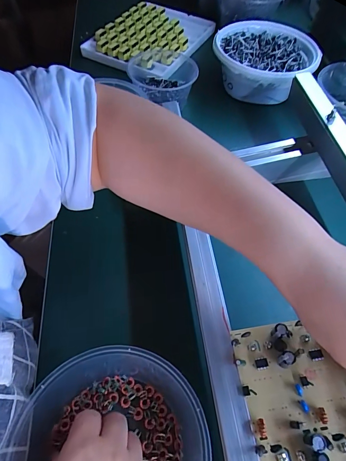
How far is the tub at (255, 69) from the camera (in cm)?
56.0
